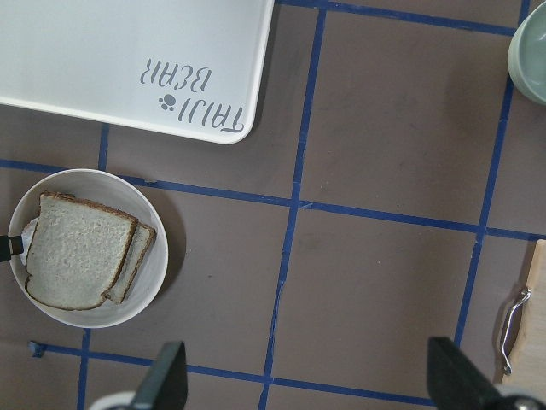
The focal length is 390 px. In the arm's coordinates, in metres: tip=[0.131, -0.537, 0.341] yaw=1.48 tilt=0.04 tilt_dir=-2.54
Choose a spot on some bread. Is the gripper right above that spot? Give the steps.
Bread: pixel (82, 237)
Going straight down, the gripper lands at: (292, 234)
Error right in the image ≈ -0.250 m
Error up in the image ≈ 0.004 m
Image right, in the arm's axes = (cos(yaw), sin(yaw)) = (cos(1.48), sin(1.48)) = (0.091, 0.996)
Image up, in the arm's axes = (-sin(yaw), cos(yaw)) = (-0.996, 0.091)
Move = error right * image right + error up * image up = -0.250 * (0.091, 0.996) + 0.004 * (-0.996, 0.091) = (-0.027, -0.249) m
New position = tip + move = (0.131, -0.537) + (-0.027, -0.249) = (0.104, -0.786) m
Distance to move = sqrt((-0.027)^2 + (-0.249)^2) = 0.250 m
Lined up (within 0.02 m)? 0.250 >= 0.02, so no
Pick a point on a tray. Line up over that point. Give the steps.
Tray: pixel (169, 67)
Going straight down, the gripper lands at: (292, 234)
Error right in the image ≈ -0.146 m
Error up in the image ≈ 0.207 m
Image right, in the arm's axes = (cos(yaw), sin(yaw)) = (cos(1.48), sin(1.48)) = (0.091, 0.996)
Image up, in the arm's axes = (-sin(yaw), cos(yaw)) = (-0.996, 0.091)
Move = error right * image right + error up * image up = -0.146 * (0.091, 0.996) + 0.207 * (-0.996, 0.091) = (-0.219, -0.127) m
New position = tip + move = (0.131, -0.537) + (-0.219, -0.127) = (-0.088, -0.664) m
Distance to move = sqrt((-0.219)^2 + (-0.127)^2) = 0.253 m
Already lined up (within 0.02 m)? 0.253 >= 0.02, so no
